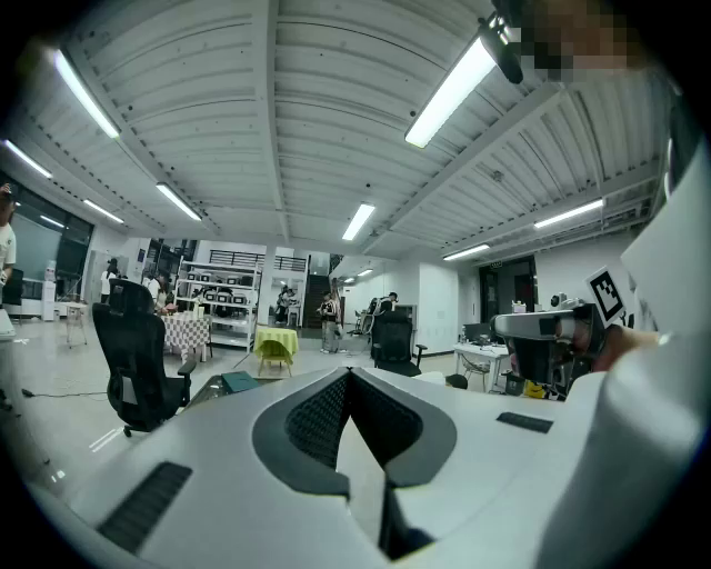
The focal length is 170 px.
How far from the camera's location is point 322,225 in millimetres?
3490

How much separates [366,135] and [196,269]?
4.502 metres

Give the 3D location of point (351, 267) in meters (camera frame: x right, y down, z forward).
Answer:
(-0.024, -0.564, 5.203)

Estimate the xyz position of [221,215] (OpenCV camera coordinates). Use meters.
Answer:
(-2.840, -1.531, 2.940)

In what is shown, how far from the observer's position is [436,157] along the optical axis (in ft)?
5.042

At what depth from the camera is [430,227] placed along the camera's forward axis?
10.539 ft

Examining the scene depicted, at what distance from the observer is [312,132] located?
1.365m

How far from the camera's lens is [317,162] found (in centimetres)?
180.0

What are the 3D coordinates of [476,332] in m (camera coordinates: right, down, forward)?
(1.636, 0.631, 1.878)

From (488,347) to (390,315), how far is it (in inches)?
52.37

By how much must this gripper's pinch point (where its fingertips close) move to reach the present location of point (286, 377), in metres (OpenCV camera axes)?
(-1.032, 1.374, 2.194)

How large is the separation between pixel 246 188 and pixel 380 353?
320.0 cm

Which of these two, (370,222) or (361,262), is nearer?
(370,222)

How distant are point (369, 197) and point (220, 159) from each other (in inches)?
87.27

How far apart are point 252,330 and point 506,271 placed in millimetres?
7025

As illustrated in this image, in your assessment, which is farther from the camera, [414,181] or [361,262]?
[361,262]

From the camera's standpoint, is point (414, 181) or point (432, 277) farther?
point (432, 277)

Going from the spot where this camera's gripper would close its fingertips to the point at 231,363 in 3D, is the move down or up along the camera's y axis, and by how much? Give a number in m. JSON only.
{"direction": "down", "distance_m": 1.321}

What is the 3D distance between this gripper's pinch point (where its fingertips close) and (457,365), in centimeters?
221.2

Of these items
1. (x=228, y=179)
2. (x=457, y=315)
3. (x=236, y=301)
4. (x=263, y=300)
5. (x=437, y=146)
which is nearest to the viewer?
(x=437, y=146)

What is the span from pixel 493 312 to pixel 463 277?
1.430m

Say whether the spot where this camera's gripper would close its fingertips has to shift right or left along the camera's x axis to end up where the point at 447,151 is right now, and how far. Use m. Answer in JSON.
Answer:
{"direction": "right", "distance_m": 1.047}

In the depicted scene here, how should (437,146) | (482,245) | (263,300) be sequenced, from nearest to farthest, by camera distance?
(437,146)
(482,245)
(263,300)

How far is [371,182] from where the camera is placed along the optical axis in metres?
2.126

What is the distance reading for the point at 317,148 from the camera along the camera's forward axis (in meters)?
1.575

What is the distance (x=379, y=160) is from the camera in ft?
5.642

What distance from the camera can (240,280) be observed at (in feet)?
11.097
